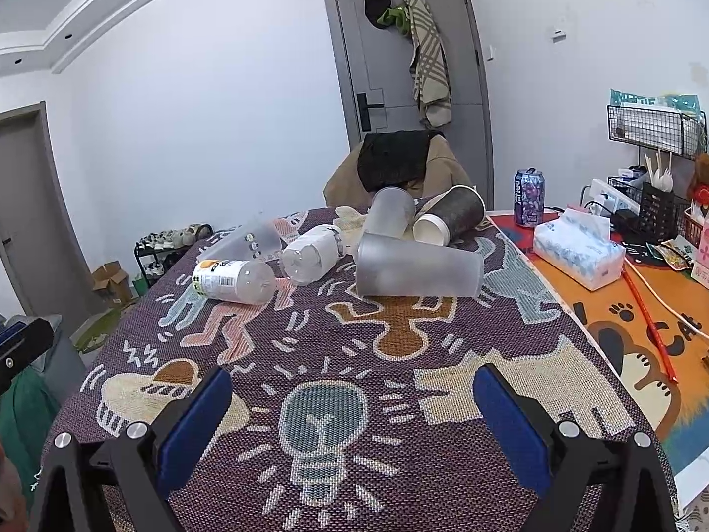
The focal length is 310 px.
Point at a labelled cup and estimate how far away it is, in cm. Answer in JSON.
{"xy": [391, 267], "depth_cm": 35.8}
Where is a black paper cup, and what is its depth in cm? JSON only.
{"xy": [460, 211], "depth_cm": 48.9}
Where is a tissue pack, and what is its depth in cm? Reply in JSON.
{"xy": [575, 242], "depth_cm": 35.2}
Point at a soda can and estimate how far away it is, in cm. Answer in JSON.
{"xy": [529, 181], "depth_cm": 49.2}
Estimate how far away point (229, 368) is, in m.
0.316
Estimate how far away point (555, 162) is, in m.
1.021
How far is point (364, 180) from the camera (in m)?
1.132
